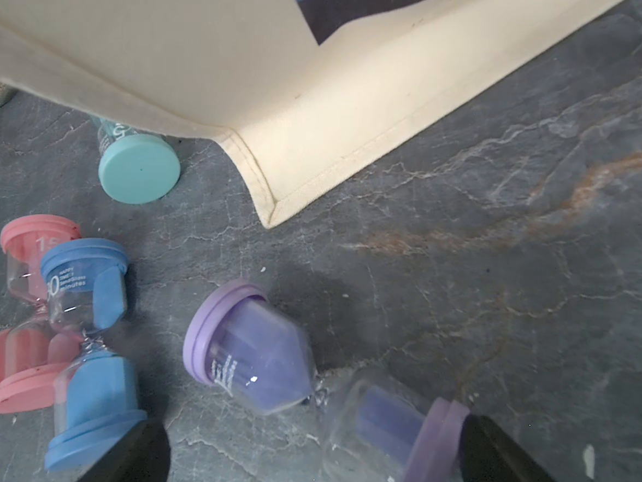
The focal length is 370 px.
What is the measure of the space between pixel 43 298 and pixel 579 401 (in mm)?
274

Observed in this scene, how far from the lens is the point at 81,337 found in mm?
219

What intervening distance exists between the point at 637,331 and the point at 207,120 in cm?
17.9

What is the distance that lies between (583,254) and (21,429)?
31.7cm

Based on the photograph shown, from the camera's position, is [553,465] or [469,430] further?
[553,465]

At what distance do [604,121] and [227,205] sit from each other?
7.12 inches

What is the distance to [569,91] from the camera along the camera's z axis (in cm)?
15.4

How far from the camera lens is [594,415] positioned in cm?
12.6

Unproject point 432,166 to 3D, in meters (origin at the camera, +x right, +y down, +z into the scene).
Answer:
(0.051, -0.032, 0.169)

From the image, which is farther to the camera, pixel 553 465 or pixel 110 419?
pixel 110 419

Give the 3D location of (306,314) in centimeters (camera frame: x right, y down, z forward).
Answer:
(-0.7, 3.2, 17.5)

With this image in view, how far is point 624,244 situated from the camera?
134mm

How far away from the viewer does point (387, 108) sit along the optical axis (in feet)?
0.595

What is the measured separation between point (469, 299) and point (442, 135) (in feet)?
0.233

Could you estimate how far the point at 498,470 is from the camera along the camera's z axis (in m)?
0.082

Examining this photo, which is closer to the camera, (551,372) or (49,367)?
(551,372)

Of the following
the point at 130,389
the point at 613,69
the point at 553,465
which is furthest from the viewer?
the point at 130,389

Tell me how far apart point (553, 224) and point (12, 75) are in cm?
17.7

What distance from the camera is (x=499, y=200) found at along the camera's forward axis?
15.4 centimetres

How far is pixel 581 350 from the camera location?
132mm

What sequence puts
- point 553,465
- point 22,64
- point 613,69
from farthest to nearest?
point 613,69
point 553,465
point 22,64

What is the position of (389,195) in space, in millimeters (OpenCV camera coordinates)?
(32, -20, 173)

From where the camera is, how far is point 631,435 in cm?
12.2
